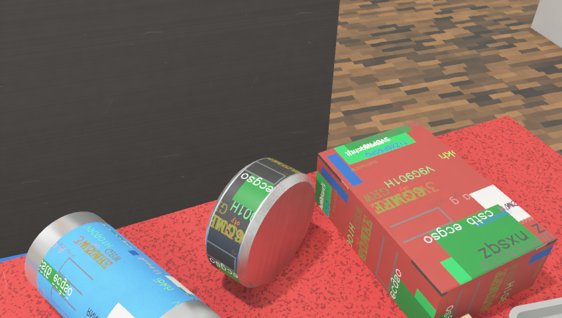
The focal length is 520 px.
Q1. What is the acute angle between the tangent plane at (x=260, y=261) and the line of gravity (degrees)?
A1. 0 degrees.

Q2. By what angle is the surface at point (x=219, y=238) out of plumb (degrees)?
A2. 23 degrees.

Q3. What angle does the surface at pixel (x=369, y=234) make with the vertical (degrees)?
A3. 0 degrees.

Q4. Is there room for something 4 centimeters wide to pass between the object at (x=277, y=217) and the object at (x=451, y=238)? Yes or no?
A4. No.

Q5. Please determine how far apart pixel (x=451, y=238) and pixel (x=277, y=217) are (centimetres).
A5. 11 centimeters.

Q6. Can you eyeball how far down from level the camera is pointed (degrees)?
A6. 40 degrees.

